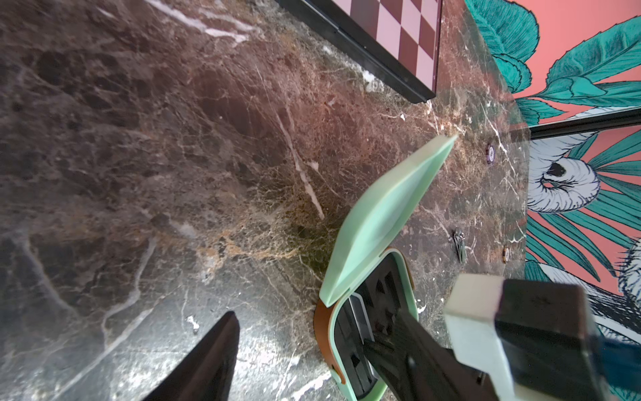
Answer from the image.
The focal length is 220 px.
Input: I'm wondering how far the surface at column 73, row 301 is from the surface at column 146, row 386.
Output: 5.4 cm
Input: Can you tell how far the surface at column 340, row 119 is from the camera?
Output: 20.0 cm
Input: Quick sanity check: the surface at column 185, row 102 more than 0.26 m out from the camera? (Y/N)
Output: N
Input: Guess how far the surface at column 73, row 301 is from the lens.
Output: 10.0 cm
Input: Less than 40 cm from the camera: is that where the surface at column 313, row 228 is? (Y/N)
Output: Y
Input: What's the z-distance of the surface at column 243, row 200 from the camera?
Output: 14.6 cm
